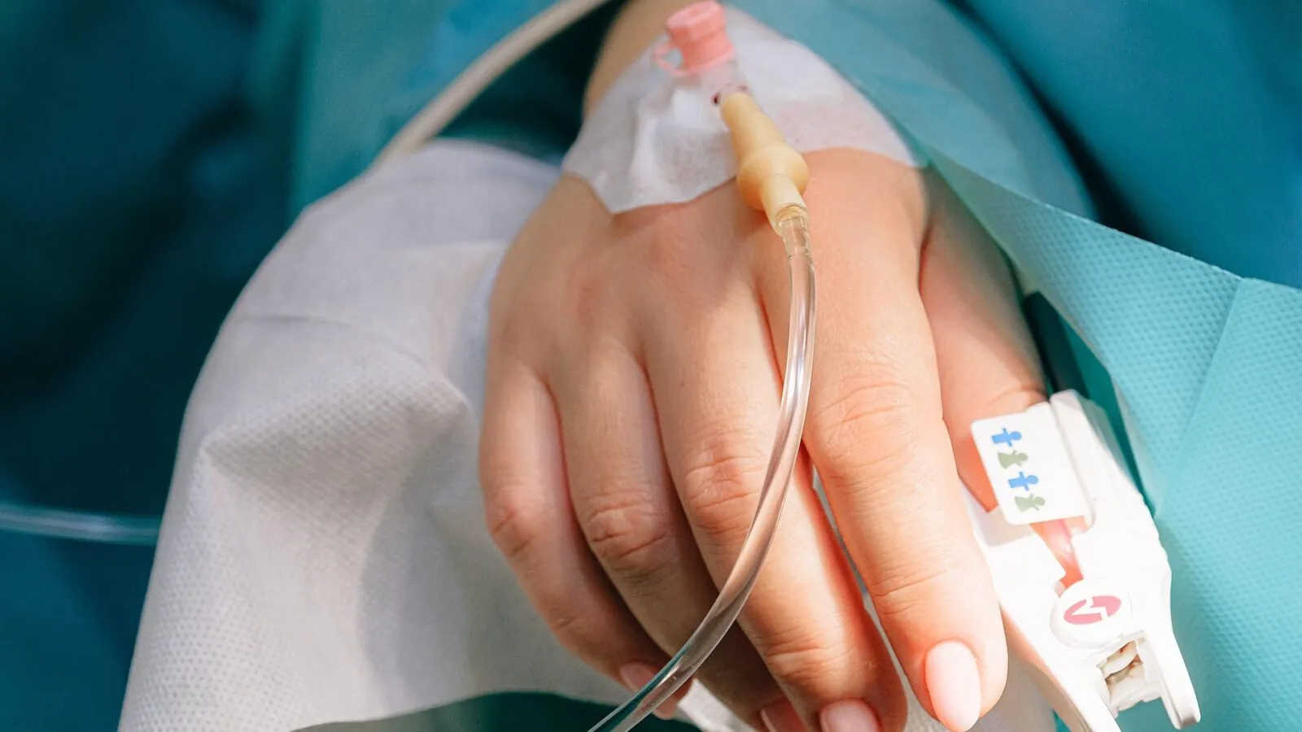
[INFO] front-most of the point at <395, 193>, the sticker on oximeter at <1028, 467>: The sticker on oximeter at <1028, 467>.
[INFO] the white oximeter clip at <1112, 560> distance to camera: 206 millimetres.
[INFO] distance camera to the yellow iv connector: 219 millimetres.
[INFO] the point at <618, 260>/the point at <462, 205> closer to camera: The point at <618, 260>.
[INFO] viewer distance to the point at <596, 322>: 238 millimetres.
